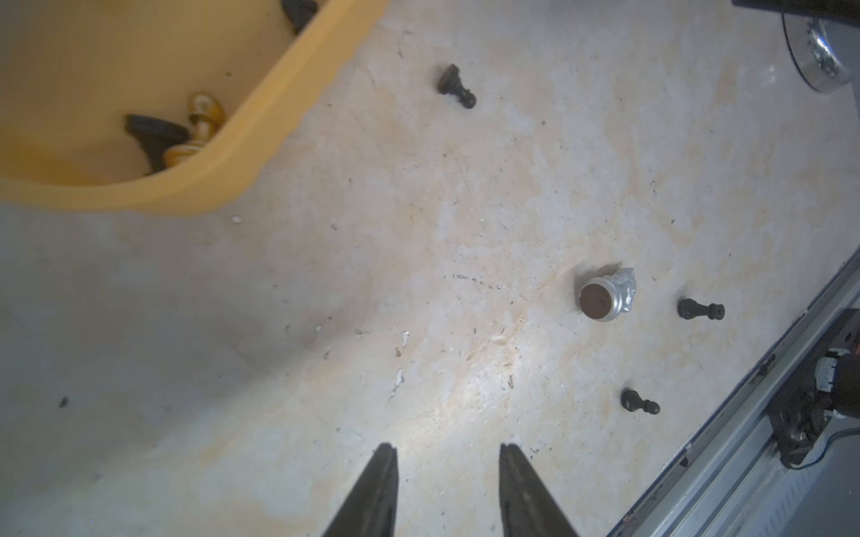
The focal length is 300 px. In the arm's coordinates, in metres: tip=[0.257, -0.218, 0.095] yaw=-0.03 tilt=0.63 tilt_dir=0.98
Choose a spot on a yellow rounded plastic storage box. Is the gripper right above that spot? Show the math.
Yellow rounded plastic storage box: at (96, 60)
Where the gripper would land: (386, 381)
Gap right in the picture ≈ -0.126 m
Gap up in the picture ≈ 0.139 m
Picture right, in the arm's axes = (cos(yaw), sin(yaw)) = (cos(-0.03), sin(-0.03)) = (1.000, -0.030)
Picture up, in the arm's axes = (-sin(yaw), cos(yaw)) = (0.030, 1.000)
Move = gap right * picture right + gap up * picture up = -0.126 * (1.000, -0.030) + 0.139 * (0.030, 1.000) = (-0.122, 0.143) m
Target = tip + move = (0.257, -0.218) + (-0.122, 0.143) = (0.135, -0.075) m
Length of the move = sqrt((-0.122)^2 + 0.143^2) = 0.188 m
Lined up (within 0.02 m)? 0.188 >= 0.02, so no
